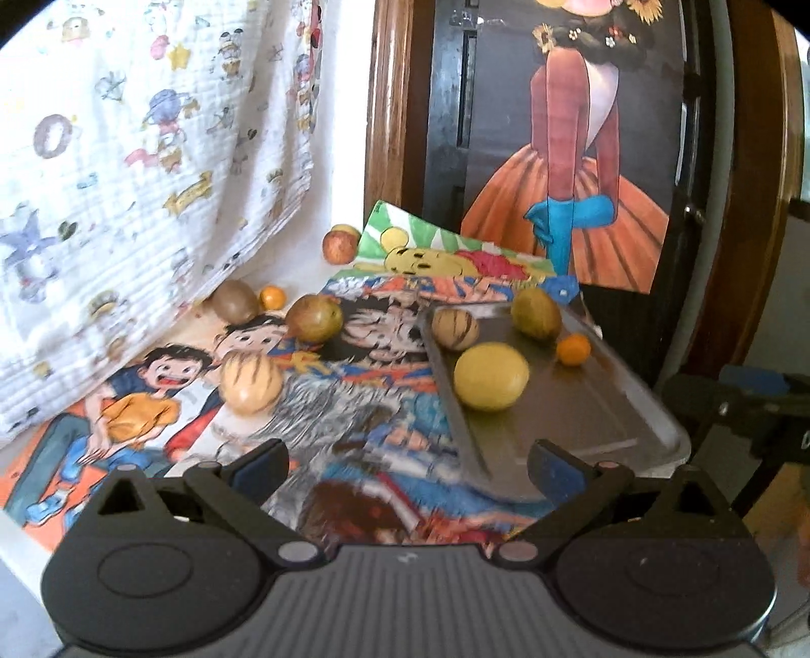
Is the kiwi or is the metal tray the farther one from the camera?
the kiwi

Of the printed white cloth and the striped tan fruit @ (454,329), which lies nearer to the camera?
the printed white cloth

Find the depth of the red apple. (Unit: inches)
24.0 inches

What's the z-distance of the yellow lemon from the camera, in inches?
11.3 inches

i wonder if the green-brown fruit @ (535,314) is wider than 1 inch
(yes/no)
yes

